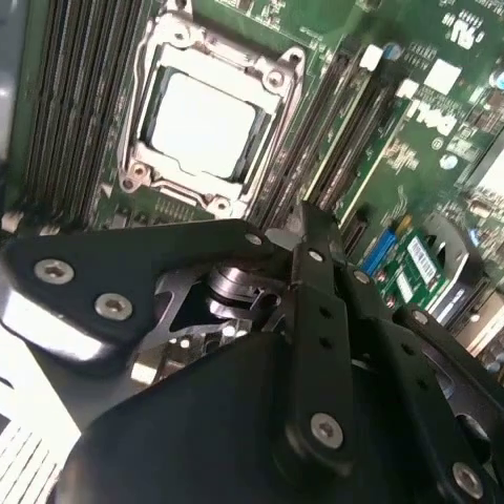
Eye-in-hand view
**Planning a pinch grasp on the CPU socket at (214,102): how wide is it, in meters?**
approx. 0.075 m

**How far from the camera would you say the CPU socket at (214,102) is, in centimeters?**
approx. 19.8 cm

